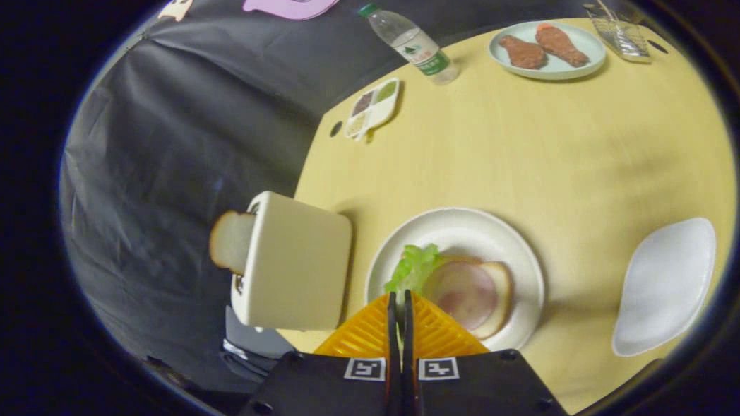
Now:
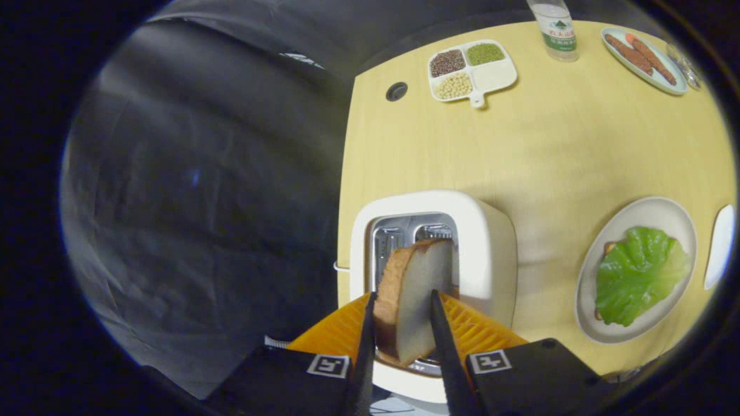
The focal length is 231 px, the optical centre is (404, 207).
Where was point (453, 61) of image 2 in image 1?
[366, 101]
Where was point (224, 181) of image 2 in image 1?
[223, 188]
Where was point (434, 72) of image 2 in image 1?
[353, 112]
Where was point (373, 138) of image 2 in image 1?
[315, 165]
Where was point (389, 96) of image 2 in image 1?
[331, 133]
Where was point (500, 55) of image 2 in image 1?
[393, 91]
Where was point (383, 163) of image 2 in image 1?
[313, 184]
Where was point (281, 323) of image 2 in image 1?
hidden
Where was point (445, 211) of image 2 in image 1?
[261, 200]
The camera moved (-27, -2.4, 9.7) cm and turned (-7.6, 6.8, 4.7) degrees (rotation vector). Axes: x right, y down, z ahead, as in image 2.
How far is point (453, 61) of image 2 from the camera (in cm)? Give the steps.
Match in image 1: (366, 101)
Lens distortion: too large to triangulate
Depth ≈ 35.6 cm
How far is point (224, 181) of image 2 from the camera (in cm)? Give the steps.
Match in image 1: (223, 188)
Lens distortion: too large to triangulate
Depth ≈ 44.7 cm
